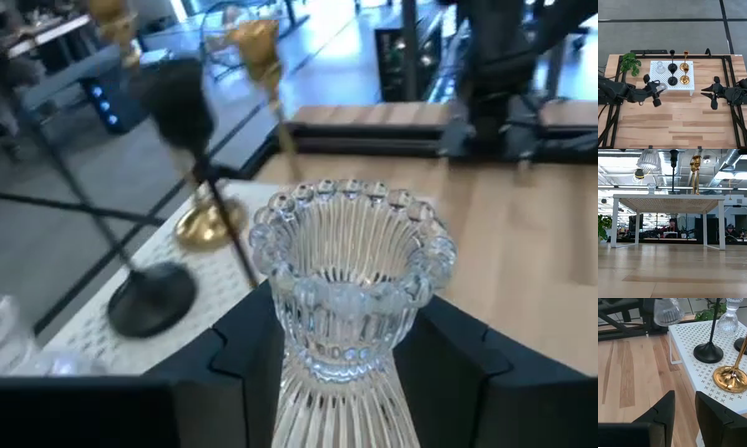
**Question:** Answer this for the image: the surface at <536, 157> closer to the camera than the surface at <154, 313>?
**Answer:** No

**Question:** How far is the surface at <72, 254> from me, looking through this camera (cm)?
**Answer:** Approx. 233.2 cm

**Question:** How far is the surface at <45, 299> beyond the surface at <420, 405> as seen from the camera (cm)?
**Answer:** Approx. 197.8 cm

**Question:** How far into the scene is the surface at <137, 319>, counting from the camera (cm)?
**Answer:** Approx. 28.5 cm

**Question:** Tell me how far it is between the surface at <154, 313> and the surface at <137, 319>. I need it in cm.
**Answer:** Approx. 1.3 cm

